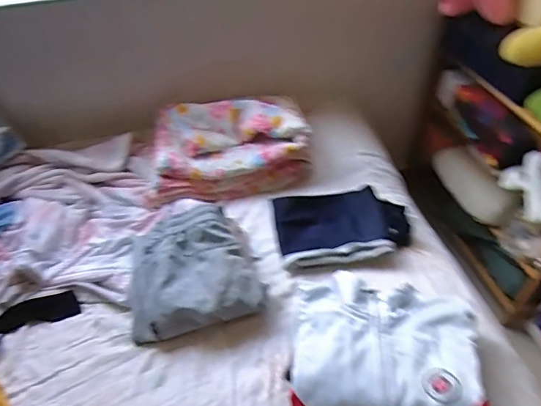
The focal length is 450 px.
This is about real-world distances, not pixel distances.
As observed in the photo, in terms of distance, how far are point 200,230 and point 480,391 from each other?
619 mm

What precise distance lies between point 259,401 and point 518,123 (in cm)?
100.6

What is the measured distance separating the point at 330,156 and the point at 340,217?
195 millimetres

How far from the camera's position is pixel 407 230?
3.664 feet

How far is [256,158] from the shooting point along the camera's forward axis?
4.060 feet

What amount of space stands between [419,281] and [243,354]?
430 mm

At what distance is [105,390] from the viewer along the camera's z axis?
2.889 ft

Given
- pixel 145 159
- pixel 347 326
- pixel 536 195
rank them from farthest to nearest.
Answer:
pixel 145 159 → pixel 536 195 → pixel 347 326

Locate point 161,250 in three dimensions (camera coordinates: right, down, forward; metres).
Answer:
(-0.246, 0.106, 1.011)

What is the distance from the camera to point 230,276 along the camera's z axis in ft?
3.064

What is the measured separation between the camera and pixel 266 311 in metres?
0.953

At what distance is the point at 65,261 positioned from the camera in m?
1.103

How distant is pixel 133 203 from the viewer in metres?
1.239

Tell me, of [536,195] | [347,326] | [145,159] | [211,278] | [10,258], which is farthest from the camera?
[145,159]

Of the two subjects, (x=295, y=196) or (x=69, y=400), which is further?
(x=295, y=196)

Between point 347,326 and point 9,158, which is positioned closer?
point 347,326

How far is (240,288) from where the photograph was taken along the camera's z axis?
3.050ft

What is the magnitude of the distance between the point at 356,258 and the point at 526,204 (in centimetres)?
52.1

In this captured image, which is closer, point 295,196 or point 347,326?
point 347,326

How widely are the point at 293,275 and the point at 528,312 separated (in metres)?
0.823

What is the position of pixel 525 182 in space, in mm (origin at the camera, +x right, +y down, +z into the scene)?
(683, -56, 1243)

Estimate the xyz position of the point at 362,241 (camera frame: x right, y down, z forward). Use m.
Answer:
(0.211, 0.089, 1.060)

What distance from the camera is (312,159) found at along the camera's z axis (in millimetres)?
1254
